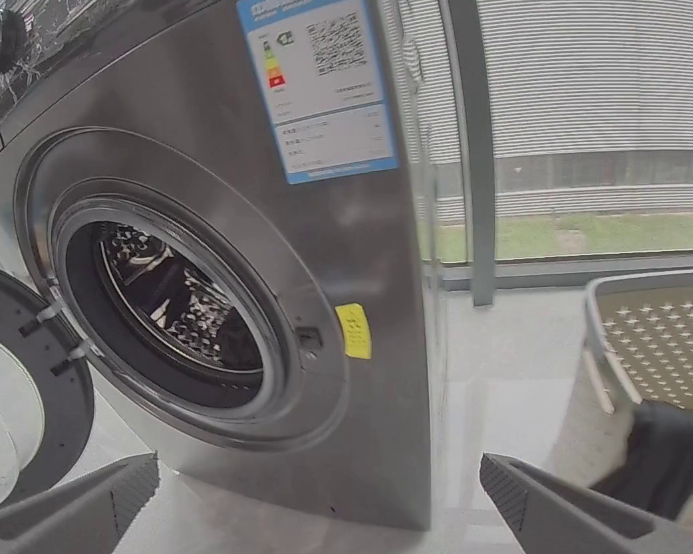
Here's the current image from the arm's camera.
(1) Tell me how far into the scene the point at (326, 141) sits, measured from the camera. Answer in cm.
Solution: Around 18.7 cm.
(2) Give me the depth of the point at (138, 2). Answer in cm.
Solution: Roughly 15.0 cm.
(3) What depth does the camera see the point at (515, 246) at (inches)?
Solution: The point at (515, 246) sits about 40.4 in away.
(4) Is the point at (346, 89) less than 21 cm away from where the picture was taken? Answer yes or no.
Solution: yes
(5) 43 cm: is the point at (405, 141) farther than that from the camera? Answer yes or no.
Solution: no
